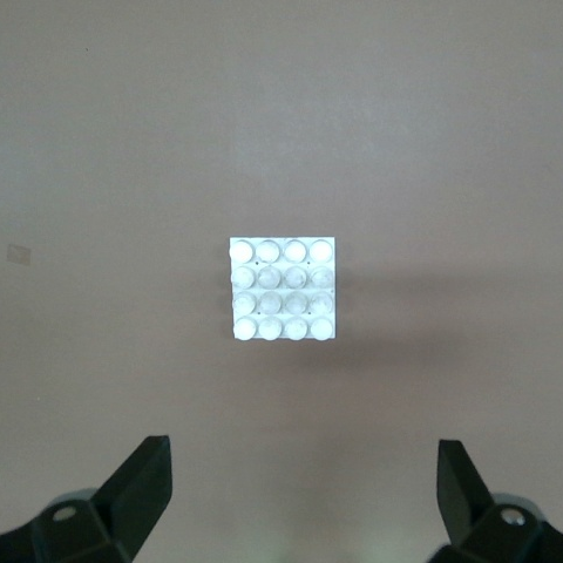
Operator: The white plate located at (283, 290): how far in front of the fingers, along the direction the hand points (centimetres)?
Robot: 39.6 centimeters
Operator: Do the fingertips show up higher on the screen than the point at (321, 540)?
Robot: yes
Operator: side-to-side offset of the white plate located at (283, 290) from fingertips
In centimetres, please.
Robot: left 5.3 centimeters
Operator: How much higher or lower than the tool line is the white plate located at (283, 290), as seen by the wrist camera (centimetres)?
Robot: up 0.6 centimeters
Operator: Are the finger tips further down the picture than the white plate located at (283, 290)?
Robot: yes
